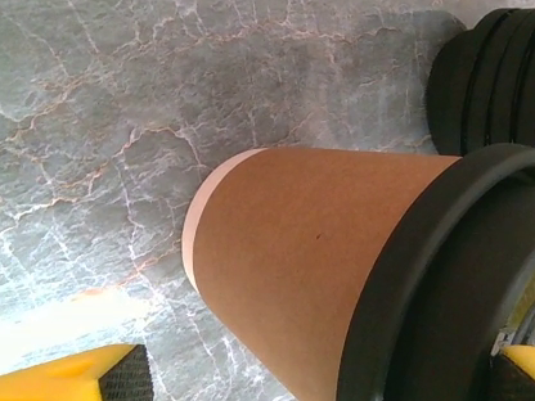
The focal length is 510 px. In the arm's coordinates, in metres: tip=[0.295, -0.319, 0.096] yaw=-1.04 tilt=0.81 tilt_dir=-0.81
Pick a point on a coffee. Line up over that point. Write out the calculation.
Coffee: pixel (319, 257)
Going straight down, the gripper lands at: (319, 368)
Gap right in the picture ≈ 0.014 m
Gap up in the picture ≈ 0.014 m
Picture right, in the arm's axes = (cos(yaw), sin(yaw)) = (cos(-1.04), sin(-1.04)) = (0.506, -0.862)
Picture up, in the arm's axes = (-sin(yaw), cos(yaw)) = (0.862, 0.506)
Move = gap right × picture right + gap up × picture up = 0.014 × (0.506, -0.862) + 0.014 × (0.862, 0.506) = (0.019, -0.005) m
Target = tip + move = (0.295, -0.319) + (0.019, -0.005) = (0.314, -0.324) m
Distance to move = √(0.019² + (-0.005)²) = 0.01965 m
Lined up before the move (within 0.02 m)? 0.01965 < 0.02, so yes
